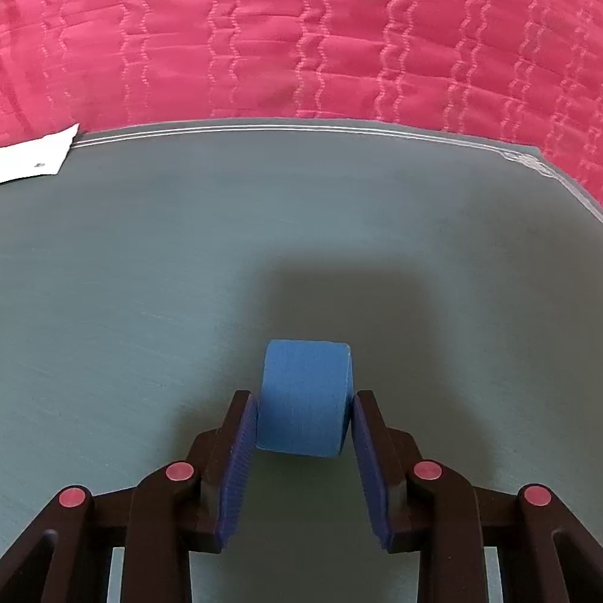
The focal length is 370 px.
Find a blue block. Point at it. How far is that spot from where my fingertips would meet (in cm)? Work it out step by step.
Where the fingertips would meet: at (307, 400), depth ≈ 13.1 cm
Blue block: at (306, 382), depth ≈ 11.8 cm
Ahead = object depth − fingertip depth = 11.8 − 13.1 = -1.3 cm
Right of the fingertips ≈ 0.0 cm
Down from the fingertips ≈ -1.0 cm
Straight-line distance = √(ahead² + right² + down²) = √((-1.3)² + 0.0² + (-1.0)²) = 1.6 cm
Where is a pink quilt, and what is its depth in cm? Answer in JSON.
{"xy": [209, 2], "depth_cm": 28.7}
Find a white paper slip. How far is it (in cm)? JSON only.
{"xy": [35, 157], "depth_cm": 28.7}
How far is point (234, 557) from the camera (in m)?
0.10
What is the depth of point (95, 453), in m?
0.12
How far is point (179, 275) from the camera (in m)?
0.20
